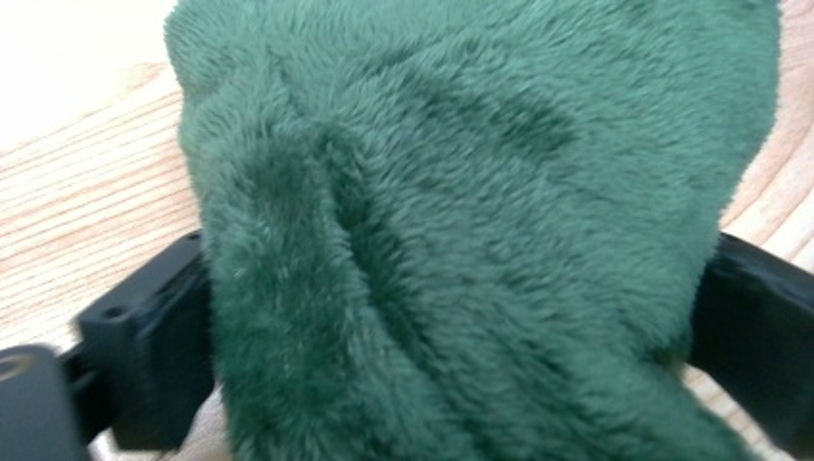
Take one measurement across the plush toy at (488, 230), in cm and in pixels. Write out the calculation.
Actual size ≈ 7.3 cm
Opposite edges: (204, 230), (717, 230)
Size in pixels = 717 - 204 = 513 px
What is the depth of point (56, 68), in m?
0.127
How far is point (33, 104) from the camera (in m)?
0.121
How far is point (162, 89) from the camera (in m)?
0.129
